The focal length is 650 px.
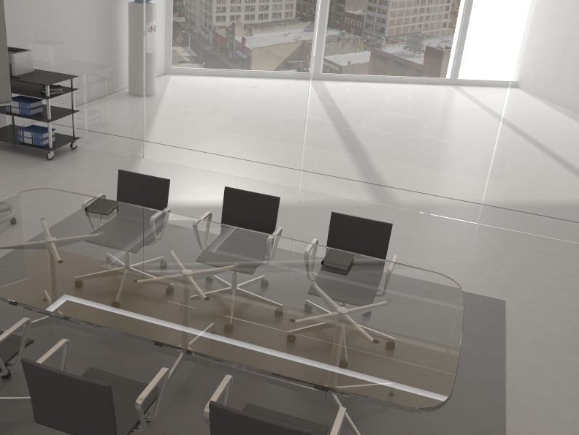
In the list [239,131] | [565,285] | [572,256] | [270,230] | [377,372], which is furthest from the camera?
[239,131]

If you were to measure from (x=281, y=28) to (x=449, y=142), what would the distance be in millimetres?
2004

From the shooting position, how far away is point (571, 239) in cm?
637

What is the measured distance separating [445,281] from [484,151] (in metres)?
2.84

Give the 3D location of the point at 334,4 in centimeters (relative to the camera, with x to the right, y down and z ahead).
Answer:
(42, -204, 621)

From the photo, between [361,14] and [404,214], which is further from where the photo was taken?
[404,214]

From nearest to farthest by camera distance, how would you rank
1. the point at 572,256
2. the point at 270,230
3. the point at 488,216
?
1. the point at 270,230
2. the point at 572,256
3. the point at 488,216

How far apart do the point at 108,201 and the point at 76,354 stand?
1.03m

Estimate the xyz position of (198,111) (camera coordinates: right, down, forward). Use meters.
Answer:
(-0.99, -1.15, 7.03)

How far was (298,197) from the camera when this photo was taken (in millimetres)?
6773

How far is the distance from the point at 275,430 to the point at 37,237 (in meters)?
2.12

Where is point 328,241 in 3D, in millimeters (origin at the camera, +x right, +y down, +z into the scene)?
(266, 166, 4477)

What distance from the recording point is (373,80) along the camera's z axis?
6.36 meters

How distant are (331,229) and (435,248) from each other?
184cm

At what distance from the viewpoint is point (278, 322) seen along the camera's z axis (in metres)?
3.27

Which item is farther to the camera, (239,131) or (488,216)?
(239,131)

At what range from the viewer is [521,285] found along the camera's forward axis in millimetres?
5451

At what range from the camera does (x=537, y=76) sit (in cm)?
593

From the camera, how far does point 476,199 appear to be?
6.50m

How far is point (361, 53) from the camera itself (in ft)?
20.7

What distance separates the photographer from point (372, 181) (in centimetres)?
675

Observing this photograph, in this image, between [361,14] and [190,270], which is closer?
[190,270]

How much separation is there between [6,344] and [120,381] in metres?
0.69
